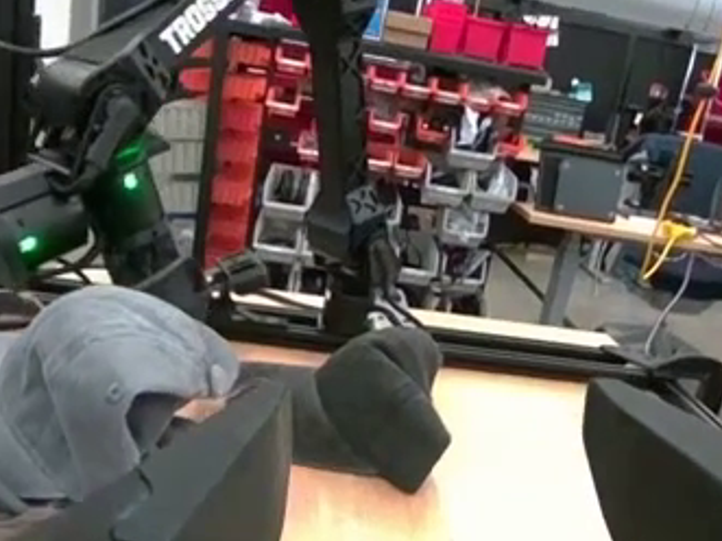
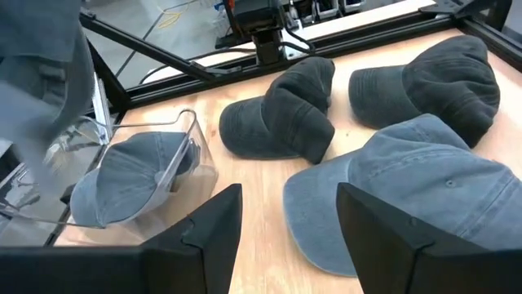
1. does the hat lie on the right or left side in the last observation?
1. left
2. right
2. right
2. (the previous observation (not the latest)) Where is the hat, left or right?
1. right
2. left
2. left
